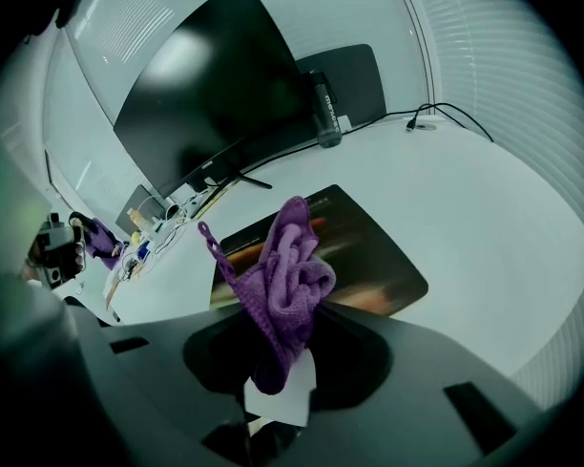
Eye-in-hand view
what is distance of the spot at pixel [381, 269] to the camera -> 12.7 cm
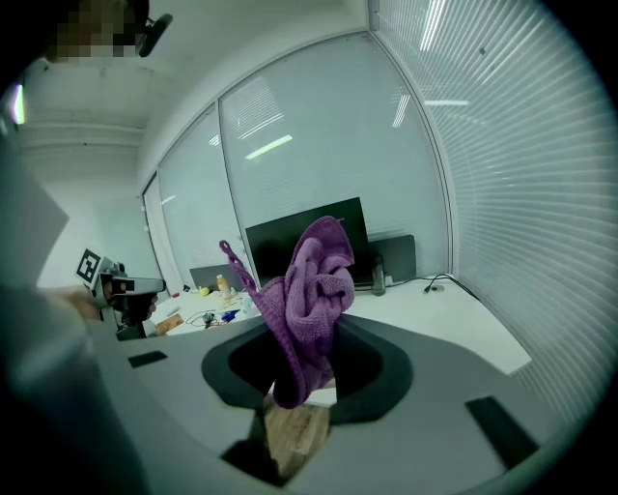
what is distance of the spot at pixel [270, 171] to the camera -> 79.6 cm
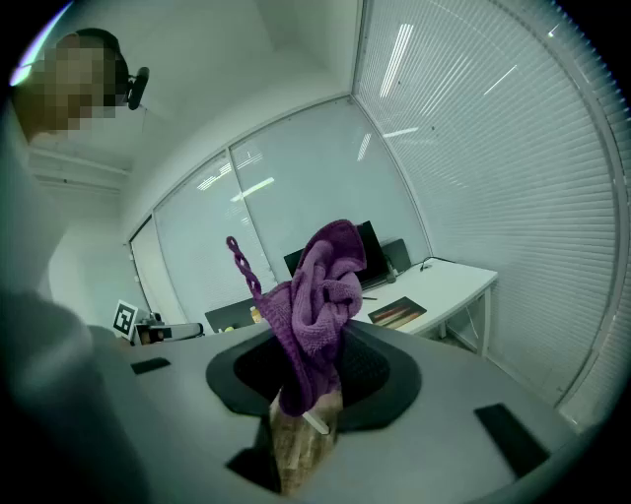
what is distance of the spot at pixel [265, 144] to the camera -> 109.6 cm
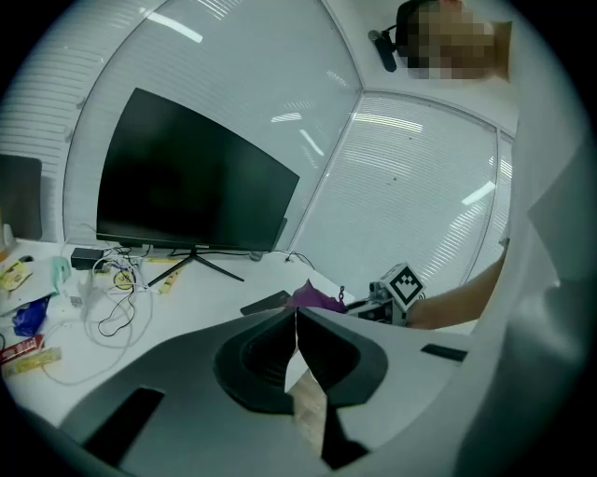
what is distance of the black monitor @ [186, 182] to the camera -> 29.3 cm
